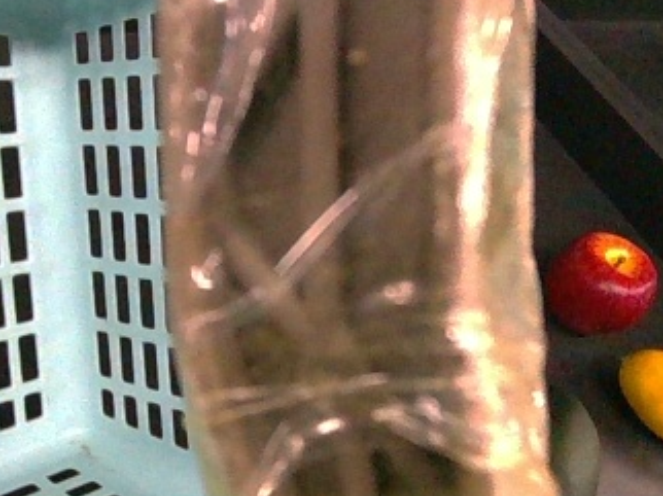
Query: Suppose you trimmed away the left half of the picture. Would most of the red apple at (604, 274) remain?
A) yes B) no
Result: A)
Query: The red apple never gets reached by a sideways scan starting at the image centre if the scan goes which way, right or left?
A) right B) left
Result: B)
